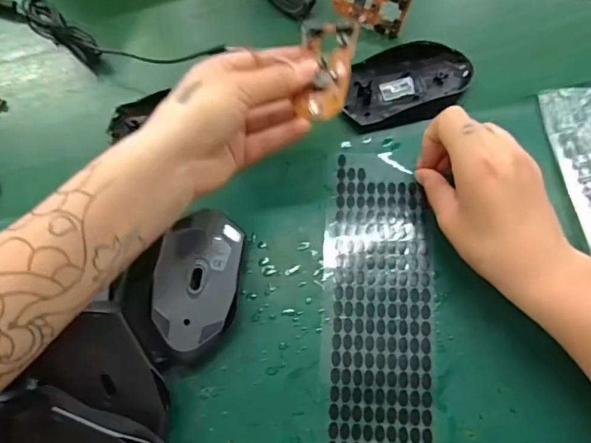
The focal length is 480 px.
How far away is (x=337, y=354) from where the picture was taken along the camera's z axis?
34.7 cm

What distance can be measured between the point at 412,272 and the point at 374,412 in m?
0.11

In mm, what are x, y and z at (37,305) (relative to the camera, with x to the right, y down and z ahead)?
(-137, 45, 243)

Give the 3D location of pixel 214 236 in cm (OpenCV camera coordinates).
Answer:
(-6.1, 1.2, 35.5)

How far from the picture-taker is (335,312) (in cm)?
35.8

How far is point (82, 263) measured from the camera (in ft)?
0.84

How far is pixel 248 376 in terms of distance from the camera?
34.5 centimetres

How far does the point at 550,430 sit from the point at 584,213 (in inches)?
6.41

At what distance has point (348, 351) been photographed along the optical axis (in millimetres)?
347

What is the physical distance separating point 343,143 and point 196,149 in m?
0.16

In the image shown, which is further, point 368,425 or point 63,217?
point 368,425

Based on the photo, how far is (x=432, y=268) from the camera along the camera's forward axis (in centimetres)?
36.7

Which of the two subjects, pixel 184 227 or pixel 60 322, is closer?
pixel 60 322

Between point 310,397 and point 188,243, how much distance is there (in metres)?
0.14

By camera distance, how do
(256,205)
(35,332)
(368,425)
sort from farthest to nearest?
(256,205) > (368,425) > (35,332)

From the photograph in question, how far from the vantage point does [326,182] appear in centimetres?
39.8

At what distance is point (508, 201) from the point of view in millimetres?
307

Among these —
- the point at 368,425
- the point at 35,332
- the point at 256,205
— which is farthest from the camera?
the point at 256,205

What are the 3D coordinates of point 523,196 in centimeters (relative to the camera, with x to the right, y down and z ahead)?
(14.0, -1.4, 30.6)

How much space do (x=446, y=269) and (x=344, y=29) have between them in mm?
187

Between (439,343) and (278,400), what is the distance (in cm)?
12.4

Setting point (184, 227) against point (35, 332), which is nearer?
point (35, 332)

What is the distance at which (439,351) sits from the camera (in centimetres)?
34.5
